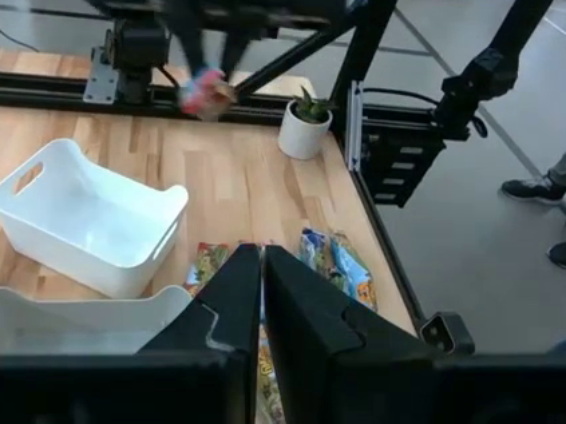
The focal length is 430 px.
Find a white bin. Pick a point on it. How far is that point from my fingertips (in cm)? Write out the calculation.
Where the fingertips would meet: at (262, 263), depth ≈ 11.0 cm
White bin: at (86, 221), depth ≈ 53.8 cm
Ahead = object depth - fingertip depth = 53.8 - 11.0 = 42.8 cm
Right of the fingertips ≈ -17.8 cm
Down from the fingertips ≈ 2.3 cm
Straight-line distance = √(ahead² + right² + down²) = √(42.8² + (-17.8)² + 2.3²) = 46.4 cm
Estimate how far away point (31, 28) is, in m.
2.55
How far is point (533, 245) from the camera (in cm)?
188.3
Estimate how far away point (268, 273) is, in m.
0.09
